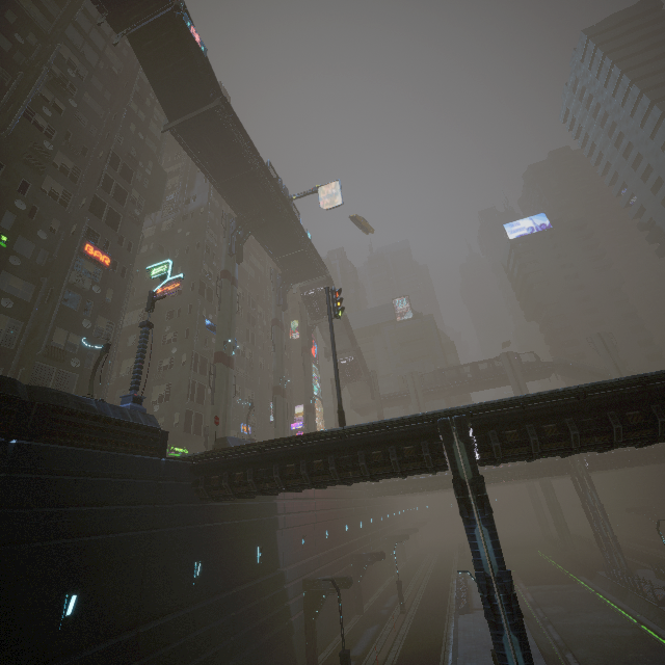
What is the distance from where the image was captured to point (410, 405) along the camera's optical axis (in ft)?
229

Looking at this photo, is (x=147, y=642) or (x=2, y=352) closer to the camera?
(x=147, y=642)

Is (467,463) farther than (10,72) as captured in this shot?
No

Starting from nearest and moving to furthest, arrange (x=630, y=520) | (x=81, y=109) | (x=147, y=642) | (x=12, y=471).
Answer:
(x=12, y=471) → (x=147, y=642) → (x=81, y=109) → (x=630, y=520)

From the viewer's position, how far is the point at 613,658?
21.5 m

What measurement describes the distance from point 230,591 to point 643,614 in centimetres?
3353

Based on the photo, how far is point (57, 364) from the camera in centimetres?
2111

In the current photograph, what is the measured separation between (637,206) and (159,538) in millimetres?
81403

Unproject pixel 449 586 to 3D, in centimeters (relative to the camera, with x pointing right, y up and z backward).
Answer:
(1359, -2954, -3866)

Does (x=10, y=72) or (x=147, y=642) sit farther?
(x=10, y=72)

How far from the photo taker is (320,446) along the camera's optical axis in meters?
14.7

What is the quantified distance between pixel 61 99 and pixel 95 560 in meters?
32.9

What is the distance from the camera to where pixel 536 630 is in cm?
2644

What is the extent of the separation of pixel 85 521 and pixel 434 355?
72359mm

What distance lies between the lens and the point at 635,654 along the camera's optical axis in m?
21.7

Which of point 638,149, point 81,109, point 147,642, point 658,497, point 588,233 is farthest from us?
point 588,233

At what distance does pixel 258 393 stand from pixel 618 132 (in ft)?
248

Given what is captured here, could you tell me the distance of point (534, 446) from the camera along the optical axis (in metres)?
12.4

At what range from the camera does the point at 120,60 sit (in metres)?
36.4

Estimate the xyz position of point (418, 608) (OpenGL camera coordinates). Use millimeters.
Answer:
(8266, -26602, -32062)

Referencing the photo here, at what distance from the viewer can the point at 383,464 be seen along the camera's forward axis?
13977mm

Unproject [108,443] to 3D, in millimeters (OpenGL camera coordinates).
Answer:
(-8997, -4446, -13359)

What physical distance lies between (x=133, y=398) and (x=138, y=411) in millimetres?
717
